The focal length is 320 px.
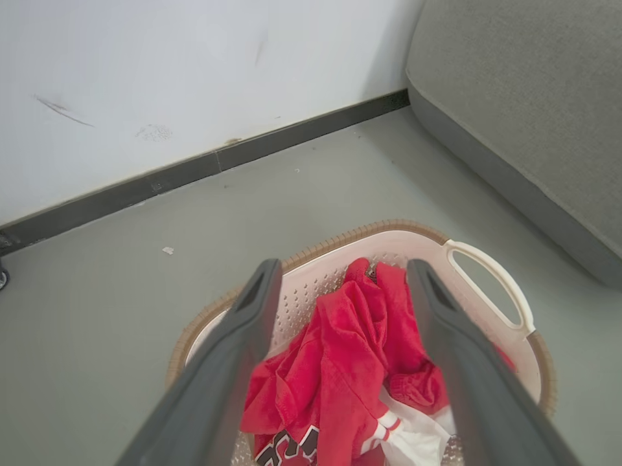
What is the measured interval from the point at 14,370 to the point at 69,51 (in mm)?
376

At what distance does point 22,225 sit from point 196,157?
9.89 inches

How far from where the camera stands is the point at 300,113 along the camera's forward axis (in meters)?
0.579

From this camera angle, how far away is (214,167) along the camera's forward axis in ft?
1.863

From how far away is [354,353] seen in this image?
0.887 ft

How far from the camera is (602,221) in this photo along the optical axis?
0.355 meters

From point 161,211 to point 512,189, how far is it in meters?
0.573

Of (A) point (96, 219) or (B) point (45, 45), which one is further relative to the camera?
(A) point (96, 219)

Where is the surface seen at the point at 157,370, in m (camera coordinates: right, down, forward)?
(-0.182, 0.165, 0.401)

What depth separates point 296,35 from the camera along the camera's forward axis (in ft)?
1.504

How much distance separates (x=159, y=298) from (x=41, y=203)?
211 mm

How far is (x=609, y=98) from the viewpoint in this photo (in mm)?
294

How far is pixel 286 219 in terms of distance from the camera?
52.6 cm

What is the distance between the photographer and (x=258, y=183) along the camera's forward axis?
56.9 cm

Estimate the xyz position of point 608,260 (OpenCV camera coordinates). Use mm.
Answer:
(415, 40, 383)

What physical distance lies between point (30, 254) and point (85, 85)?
0.271 meters

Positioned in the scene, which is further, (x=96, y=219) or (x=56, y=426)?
(x=96, y=219)

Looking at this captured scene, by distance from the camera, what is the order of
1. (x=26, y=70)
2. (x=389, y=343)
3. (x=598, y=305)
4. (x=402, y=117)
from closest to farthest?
(x=389, y=343) < (x=26, y=70) < (x=598, y=305) < (x=402, y=117)

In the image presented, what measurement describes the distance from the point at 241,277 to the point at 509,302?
395 mm

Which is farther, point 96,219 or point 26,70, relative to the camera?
point 96,219

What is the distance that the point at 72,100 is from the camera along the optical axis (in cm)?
38.8

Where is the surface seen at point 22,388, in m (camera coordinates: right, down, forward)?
(-0.336, 0.182, 0.393)

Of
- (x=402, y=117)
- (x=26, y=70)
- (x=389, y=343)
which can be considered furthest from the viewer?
(x=402, y=117)
